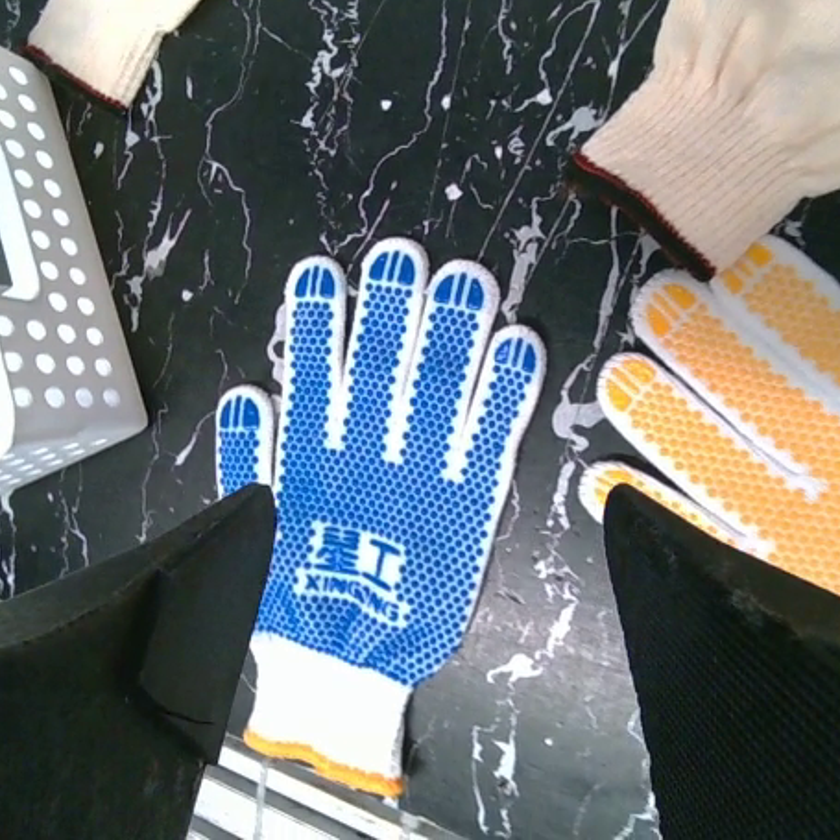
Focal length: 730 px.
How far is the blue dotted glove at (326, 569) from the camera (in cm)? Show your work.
True size ≈ 22.2 cm
Opposite edges: (271, 754), (422, 254)
Size in the image = √((422 - 271)² + (754 - 254)²) = 522 px
Distance = focal length · true size / size in the image = 730 · 22.2 / 522 = 31.0 cm
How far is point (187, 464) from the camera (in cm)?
33.8
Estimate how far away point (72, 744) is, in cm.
6.9
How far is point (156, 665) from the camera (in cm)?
8.8
